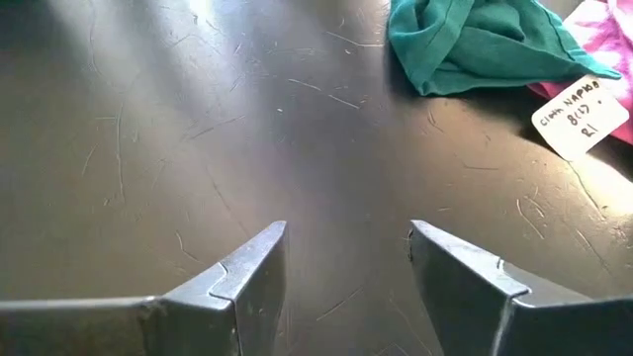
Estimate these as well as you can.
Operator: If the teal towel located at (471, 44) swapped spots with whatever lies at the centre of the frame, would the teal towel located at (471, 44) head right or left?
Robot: left
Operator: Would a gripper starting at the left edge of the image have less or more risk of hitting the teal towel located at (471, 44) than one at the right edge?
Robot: less
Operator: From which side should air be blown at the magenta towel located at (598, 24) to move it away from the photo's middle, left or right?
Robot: left
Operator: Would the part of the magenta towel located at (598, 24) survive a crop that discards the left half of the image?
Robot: yes
